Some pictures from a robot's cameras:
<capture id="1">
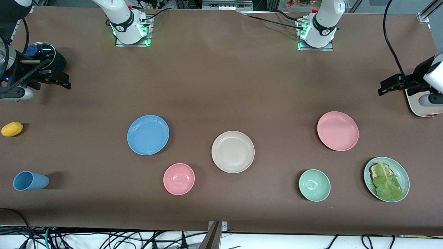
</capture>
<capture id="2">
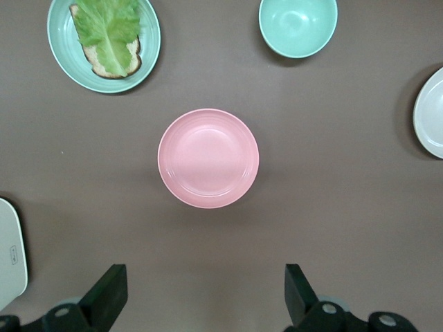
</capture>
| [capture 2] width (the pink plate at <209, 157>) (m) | 0.20 |
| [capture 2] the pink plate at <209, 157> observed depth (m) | 0.55 |
